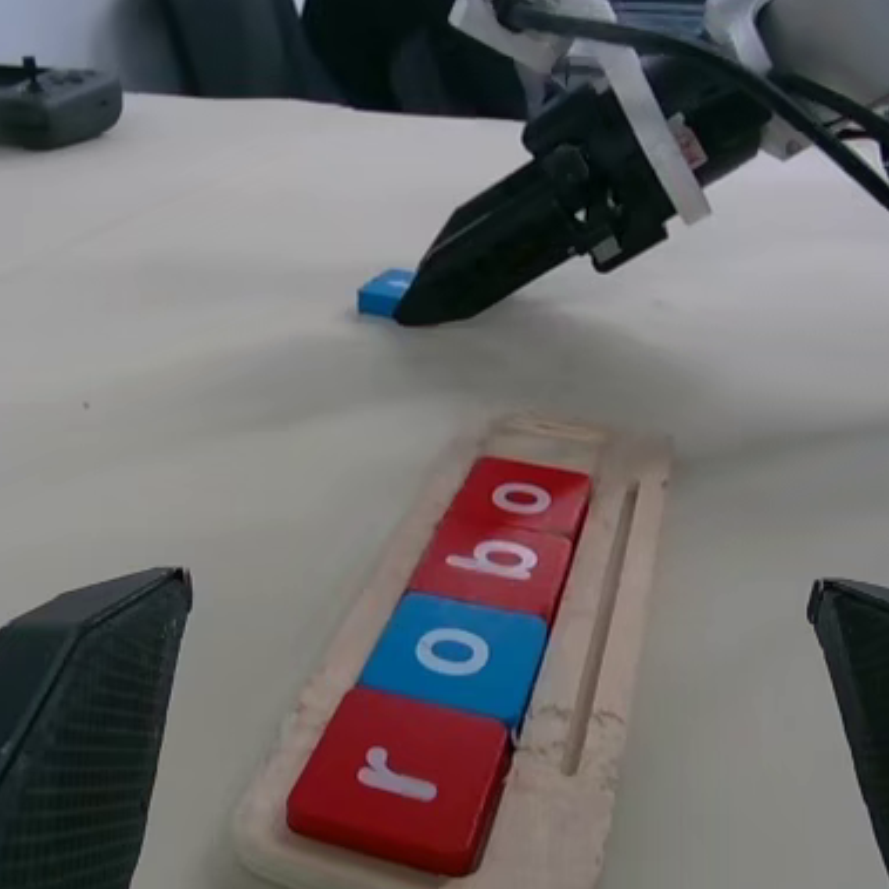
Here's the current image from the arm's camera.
Question: Ignore everything else; how wide is the blue tile at (456, 655)? No need to be exact.
Answer: 3 cm

Question: For this image, determine the depth of the blue tile at (456, 655). No need to be exact.
Answer: 19 cm

